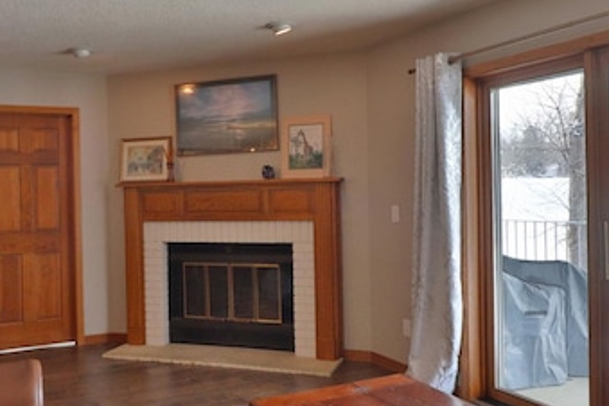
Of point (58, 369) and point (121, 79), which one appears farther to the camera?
point (121, 79)

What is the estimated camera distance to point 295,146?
14.9 feet

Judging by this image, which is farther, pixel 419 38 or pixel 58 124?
pixel 58 124

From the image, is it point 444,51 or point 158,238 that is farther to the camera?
point 158,238

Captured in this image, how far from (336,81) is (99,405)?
9.06ft

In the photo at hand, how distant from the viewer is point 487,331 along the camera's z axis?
143 inches

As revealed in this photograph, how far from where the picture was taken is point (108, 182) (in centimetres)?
502

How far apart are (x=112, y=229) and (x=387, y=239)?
2.36 meters

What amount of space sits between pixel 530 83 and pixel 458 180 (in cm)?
65

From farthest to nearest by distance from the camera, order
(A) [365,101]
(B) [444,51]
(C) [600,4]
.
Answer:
(A) [365,101] > (B) [444,51] > (C) [600,4]

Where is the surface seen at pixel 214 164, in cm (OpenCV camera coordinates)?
(-73, -31, 475)

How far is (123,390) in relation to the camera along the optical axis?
3.70m

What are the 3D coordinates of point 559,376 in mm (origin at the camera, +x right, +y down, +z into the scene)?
(1353, 925, 3266)

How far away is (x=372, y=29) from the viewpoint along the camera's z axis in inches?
153

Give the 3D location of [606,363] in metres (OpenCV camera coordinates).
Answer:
(1.41, 0.76, 2.89)

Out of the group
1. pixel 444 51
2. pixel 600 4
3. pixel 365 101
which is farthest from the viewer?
pixel 365 101

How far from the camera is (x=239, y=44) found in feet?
13.5

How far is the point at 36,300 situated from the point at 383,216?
2.93m

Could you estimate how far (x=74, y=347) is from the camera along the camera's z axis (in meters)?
4.83

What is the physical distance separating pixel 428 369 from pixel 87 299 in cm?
290

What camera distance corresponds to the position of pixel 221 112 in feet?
15.5

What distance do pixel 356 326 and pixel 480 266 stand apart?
3.96ft

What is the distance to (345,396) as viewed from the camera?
86.2 inches
